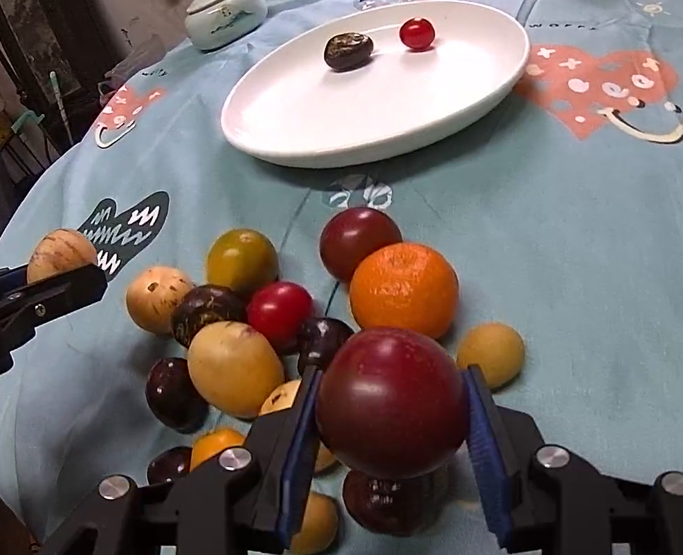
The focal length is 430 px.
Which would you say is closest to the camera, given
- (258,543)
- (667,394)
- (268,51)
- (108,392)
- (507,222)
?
(258,543)

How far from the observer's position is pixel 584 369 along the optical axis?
0.496 feet

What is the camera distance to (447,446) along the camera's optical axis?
9.5 cm

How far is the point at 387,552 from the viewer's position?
0.445ft

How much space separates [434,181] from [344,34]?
21.1 cm

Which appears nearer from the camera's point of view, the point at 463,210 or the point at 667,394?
the point at 667,394

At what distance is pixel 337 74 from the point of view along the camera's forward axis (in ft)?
1.191

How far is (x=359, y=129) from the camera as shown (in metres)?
0.296

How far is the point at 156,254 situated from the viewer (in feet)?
0.974

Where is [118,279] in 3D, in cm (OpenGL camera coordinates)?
(-17.3, -0.2, -29.7)

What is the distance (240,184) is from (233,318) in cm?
14.4

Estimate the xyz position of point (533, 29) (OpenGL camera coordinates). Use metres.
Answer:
(0.178, 0.241, -0.329)

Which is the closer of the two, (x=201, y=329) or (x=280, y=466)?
(x=280, y=466)

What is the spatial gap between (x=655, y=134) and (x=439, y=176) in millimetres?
150

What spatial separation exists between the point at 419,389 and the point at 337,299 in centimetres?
12.6

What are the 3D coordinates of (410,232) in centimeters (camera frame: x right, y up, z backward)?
(3.7, 2.4, -22.8)

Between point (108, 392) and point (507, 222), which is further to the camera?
point (108, 392)

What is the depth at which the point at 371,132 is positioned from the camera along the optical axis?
0.289m

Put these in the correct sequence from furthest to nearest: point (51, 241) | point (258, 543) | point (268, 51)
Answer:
point (268, 51) → point (51, 241) → point (258, 543)

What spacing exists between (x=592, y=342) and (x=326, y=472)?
12.5 cm

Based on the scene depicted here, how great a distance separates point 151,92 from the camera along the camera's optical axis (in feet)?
1.790

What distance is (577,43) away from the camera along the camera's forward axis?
29.2 cm

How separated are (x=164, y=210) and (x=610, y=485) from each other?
0.346 meters
